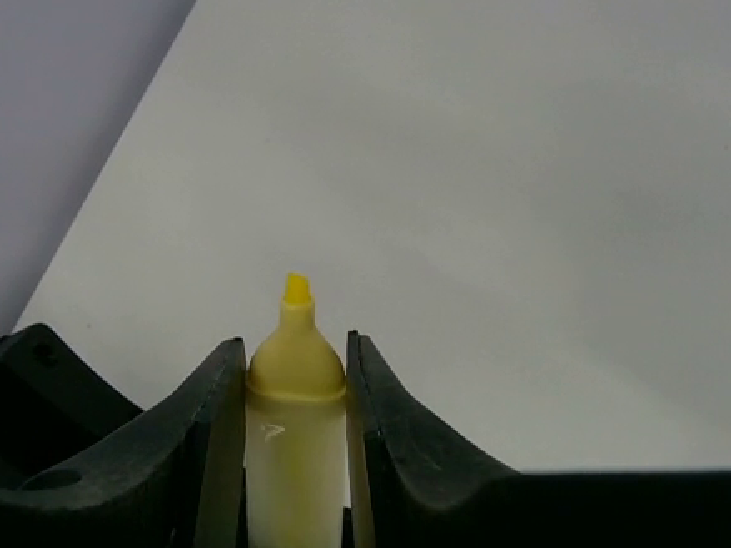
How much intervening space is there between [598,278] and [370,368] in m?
0.207

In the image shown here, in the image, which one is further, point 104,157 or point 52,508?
point 104,157

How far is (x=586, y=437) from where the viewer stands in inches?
11.17

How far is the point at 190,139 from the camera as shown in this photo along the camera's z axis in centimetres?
51.4

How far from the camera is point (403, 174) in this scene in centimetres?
38.1

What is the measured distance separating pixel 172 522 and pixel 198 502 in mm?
13

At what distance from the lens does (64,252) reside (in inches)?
22.74

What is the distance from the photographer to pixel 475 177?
13.89 inches

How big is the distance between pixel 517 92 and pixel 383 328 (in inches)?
5.68

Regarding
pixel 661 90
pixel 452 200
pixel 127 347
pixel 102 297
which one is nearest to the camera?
pixel 661 90

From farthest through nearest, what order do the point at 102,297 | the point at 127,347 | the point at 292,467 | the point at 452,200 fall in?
1. the point at 102,297
2. the point at 127,347
3. the point at 452,200
4. the point at 292,467

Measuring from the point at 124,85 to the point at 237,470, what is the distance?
538 millimetres

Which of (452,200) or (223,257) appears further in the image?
(223,257)

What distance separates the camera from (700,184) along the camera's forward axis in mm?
288

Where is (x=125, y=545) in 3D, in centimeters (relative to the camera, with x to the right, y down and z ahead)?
(-2.0, 2.3, 5.5)

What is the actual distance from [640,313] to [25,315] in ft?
1.725

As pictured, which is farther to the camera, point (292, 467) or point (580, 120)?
point (580, 120)

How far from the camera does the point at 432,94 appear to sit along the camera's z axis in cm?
38.7

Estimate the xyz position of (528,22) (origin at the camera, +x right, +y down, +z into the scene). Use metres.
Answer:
(0.089, -0.137, 0.363)

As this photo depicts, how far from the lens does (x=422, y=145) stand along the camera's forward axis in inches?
14.97

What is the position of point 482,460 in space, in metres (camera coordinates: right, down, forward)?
(0.014, 0.023, 0.082)

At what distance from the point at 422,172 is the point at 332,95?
102mm

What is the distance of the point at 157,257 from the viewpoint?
493mm
